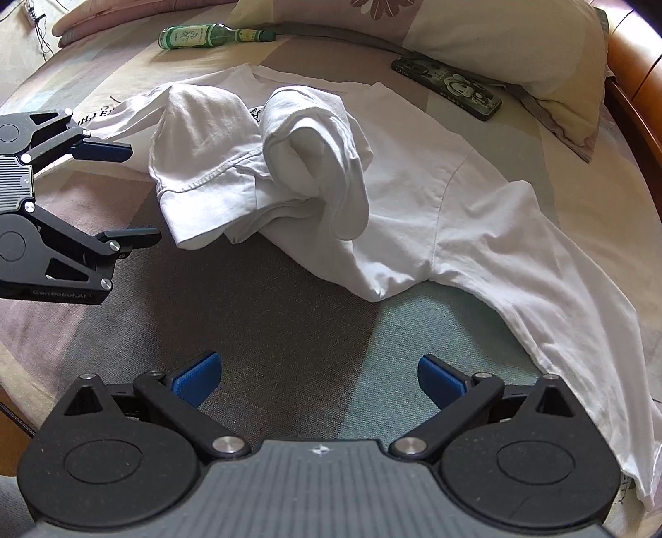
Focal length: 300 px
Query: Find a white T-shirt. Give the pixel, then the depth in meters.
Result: x=476, y=214, 0.244 meters
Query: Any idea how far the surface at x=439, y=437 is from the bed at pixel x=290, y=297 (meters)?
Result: 0.170 meters.
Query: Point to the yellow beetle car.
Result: I can't find the yellow beetle car in this picture.
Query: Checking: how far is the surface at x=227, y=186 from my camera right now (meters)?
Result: 0.222 meters.
